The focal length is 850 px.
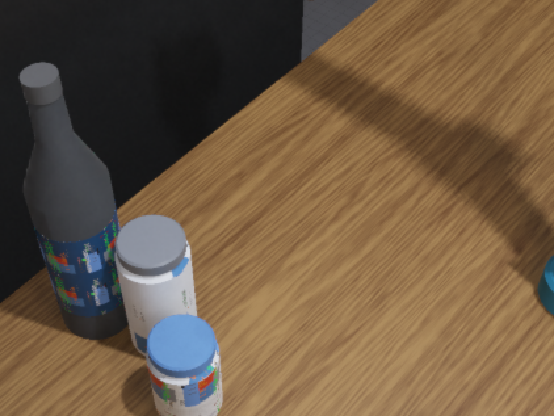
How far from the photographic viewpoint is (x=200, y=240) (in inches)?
36.62

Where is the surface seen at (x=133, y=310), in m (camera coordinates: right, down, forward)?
(-0.131, 0.093, 0.768)

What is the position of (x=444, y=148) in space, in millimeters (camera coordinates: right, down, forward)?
(193, -67, 1031)

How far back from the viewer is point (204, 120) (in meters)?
1.536

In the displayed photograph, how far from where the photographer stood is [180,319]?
733mm

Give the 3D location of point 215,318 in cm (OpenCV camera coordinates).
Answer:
(-6.2, 11.2, 85.9)

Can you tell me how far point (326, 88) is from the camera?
3.630 ft

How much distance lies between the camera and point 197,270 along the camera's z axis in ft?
2.956

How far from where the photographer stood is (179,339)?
71.9cm

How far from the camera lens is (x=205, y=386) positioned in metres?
0.726

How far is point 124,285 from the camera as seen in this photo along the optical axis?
2.454ft

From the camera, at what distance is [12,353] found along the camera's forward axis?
82.5 cm

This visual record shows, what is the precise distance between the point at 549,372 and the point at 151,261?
1.284ft
